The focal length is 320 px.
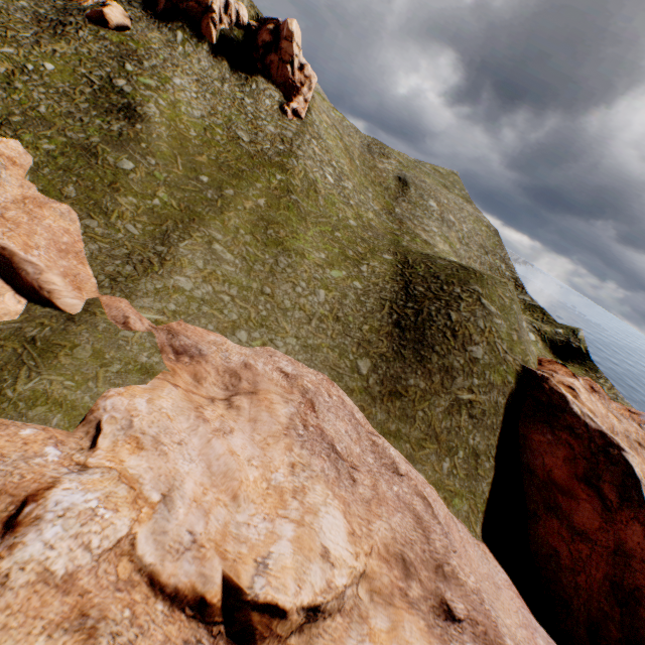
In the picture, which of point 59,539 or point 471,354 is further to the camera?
point 471,354

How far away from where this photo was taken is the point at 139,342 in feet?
64.2

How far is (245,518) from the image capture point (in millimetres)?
14938

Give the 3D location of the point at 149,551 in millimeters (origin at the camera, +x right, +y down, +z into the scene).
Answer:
(-6825, 9053, 12734)

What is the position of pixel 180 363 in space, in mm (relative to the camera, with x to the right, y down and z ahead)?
(-8795, 2535, 20031)

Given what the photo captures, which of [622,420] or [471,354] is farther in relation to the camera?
[622,420]

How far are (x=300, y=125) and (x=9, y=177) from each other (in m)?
34.3

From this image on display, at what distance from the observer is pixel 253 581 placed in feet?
43.2

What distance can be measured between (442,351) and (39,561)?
2743 cm

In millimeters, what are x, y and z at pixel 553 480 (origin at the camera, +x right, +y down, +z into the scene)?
(18456, 12586, 25734)

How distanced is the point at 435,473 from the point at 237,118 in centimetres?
4398

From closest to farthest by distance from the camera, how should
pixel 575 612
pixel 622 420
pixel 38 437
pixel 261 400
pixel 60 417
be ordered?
pixel 38 437
pixel 60 417
pixel 261 400
pixel 575 612
pixel 622 420

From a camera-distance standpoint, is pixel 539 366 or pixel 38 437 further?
pixel 539 366

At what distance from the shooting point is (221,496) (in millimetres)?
15266

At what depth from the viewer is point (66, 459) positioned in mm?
14188

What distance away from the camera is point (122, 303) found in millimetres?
20391

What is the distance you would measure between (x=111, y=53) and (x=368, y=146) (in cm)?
4499

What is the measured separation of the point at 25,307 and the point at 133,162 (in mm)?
16806

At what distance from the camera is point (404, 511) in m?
19.2

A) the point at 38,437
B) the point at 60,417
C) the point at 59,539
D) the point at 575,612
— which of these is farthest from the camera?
the point at 575,612

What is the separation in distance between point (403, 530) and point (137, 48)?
53.2 m

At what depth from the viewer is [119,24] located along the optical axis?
3672 cm

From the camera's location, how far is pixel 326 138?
49.2m
